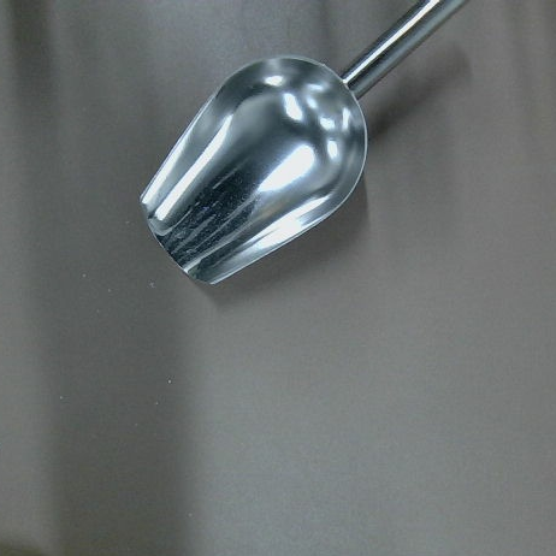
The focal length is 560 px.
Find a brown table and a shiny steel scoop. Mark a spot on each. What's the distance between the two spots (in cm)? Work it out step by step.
Brown table: pixel (448, 398), depth ≈ 35.3 cm
Shiny steel scoop: pixel (256, 169), depth ≈ 32.6 cm
Difference in the image plane ≈ 18.4 cm
Depth difference = 35.3 − 32.6 = 2.7 cm
Distance = √(difference in the image plane² + depth difference²) = √(18.4² + 2.7²) = 18.6 cm
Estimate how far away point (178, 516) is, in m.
0.355
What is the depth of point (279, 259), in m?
0.354
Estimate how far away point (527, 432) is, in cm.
35.3
